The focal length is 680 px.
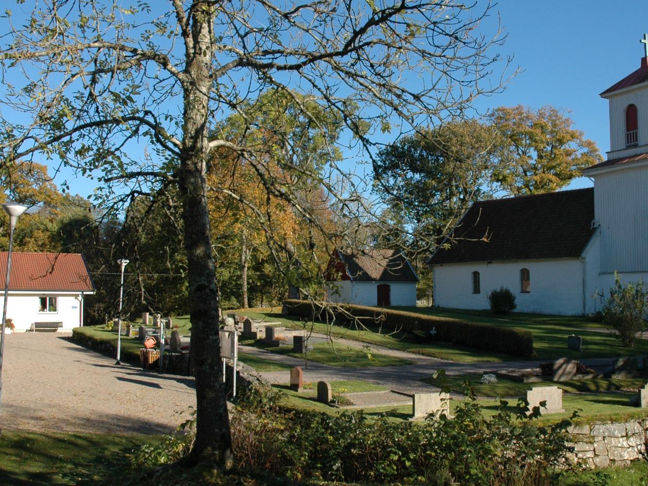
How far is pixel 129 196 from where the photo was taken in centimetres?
802

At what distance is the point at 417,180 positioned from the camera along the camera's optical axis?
8.50 m

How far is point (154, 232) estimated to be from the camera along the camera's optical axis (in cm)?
949

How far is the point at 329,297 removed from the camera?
8379 millimetres

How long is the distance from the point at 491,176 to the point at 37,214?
91.2 ft

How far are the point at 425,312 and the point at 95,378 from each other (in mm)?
23426

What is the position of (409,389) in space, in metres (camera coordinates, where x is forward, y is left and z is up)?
(17.88, -2.26, -3.86)

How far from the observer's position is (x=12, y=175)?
7398 mm

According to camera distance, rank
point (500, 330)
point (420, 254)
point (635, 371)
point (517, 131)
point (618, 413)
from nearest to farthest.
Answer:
point (420, 254), point (618, 413), point (635, 371), point (500, 330), point (517, 131)

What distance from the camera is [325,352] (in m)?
25.8

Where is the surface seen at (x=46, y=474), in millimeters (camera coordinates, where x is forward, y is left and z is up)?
(9586, 3981, -3314)

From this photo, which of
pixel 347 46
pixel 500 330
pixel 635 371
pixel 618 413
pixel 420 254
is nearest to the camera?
pixel 347 46

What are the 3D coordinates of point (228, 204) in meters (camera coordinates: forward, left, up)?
(8.58, 1.22, 0.48)

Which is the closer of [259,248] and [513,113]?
[259,248]

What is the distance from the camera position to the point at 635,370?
62.0ft

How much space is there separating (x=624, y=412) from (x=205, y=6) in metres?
9.78

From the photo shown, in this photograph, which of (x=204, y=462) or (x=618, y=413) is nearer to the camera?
(x=204, y=462)

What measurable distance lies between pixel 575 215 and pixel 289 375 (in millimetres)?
26720

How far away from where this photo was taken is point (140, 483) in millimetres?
7251

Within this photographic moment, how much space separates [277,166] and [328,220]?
983 millimetres

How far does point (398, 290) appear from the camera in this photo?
48599 millimetres

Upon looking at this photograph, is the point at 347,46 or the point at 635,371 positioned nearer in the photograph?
the point at 347,46

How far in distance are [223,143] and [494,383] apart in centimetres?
1257
